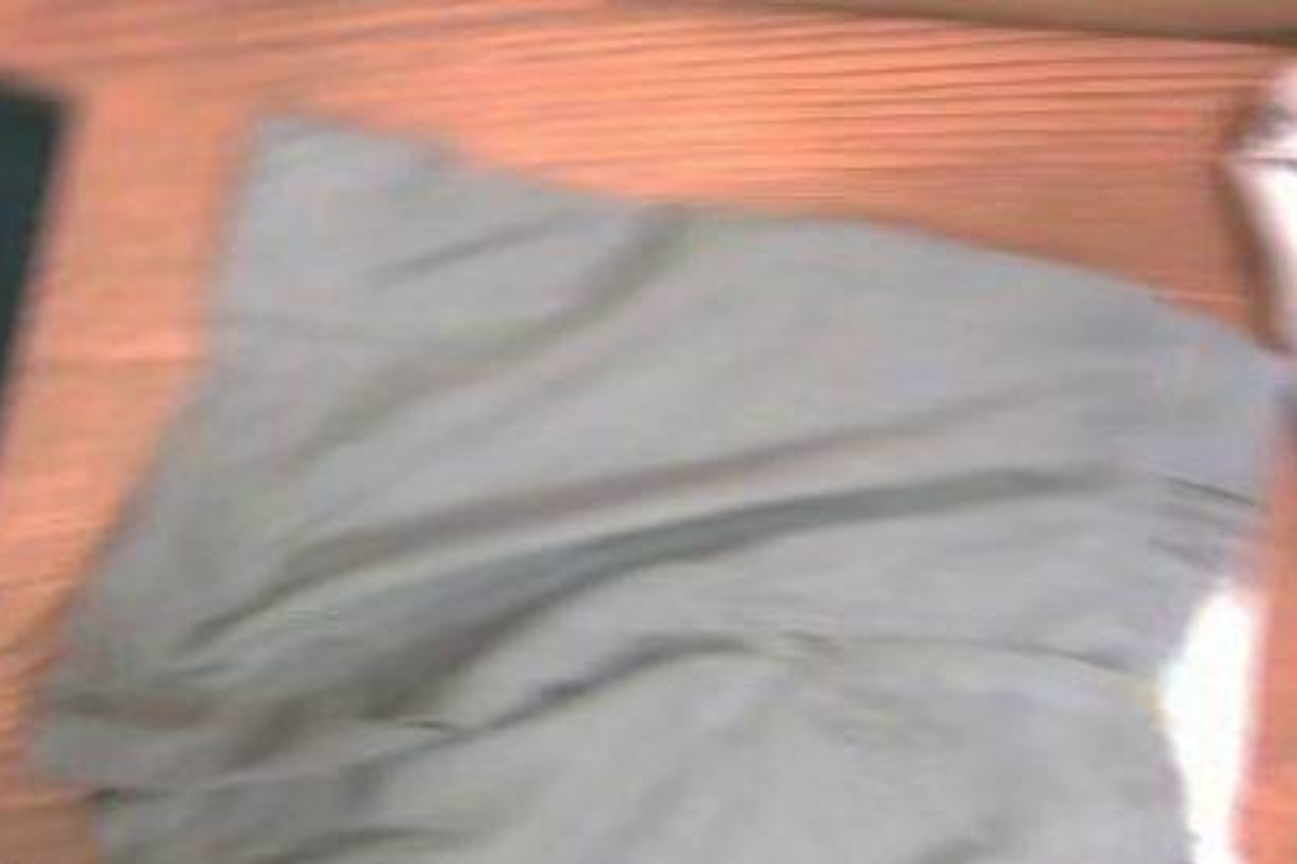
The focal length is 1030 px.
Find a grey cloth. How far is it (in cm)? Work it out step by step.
Pixel: (684, 533)
Edges: (80, 611), (1161, 740)
Size in the image = sqrt((1161 - 80)**2 + (740 - 611)**2) = 1089 px
Real size ~ 49.4 cm
Depth = focal length * real size / size in the image = 1030 * 49.4 / 1089 = 46.7 cm
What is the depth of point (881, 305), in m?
0.48
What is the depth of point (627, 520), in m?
0.45
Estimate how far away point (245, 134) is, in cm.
42.1
